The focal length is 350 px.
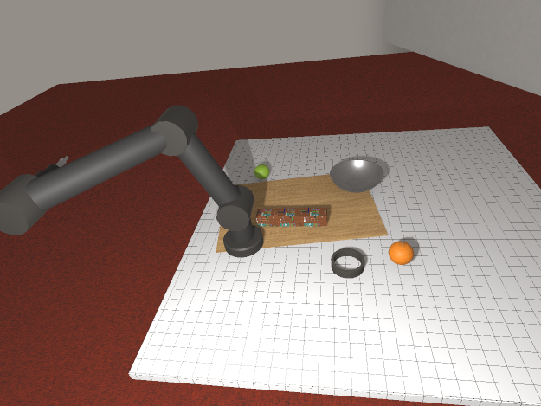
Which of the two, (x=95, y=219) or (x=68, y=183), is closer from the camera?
(x=68, y=183)

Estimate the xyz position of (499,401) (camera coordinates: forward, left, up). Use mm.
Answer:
(663, -433, -374)

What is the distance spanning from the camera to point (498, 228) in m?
1.02

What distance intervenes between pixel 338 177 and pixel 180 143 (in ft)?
2.15

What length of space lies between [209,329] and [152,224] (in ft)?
5.59

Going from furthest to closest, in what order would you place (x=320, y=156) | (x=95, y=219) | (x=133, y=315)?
1. (x=95, y=219)
2. (x=133, y=315)
3. (x=320, y=156)

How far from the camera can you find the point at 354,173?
132.0 cm

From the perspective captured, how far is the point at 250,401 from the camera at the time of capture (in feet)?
4.60

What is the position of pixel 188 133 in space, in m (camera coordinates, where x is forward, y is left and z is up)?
(0.848, 0.198, 0.168)

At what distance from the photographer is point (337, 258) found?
3.286 feet

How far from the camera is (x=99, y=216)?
8.499ft

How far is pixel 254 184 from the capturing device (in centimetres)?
136.8

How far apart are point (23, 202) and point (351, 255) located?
80.6cm

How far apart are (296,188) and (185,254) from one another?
1.548 ft

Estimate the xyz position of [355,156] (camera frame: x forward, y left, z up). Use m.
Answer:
(1.451, -0.352, 0.194)

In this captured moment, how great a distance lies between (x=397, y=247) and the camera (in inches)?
36.71

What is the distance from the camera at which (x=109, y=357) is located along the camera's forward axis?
1.64 metres

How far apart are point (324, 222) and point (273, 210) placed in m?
0.17

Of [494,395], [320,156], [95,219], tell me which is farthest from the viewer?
[95,219]

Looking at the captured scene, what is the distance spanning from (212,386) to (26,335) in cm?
106.6

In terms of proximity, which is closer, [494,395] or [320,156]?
[494,395]

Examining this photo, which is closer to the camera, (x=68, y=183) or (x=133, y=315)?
(x=68, y=183)

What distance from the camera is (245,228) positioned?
990 millimetres
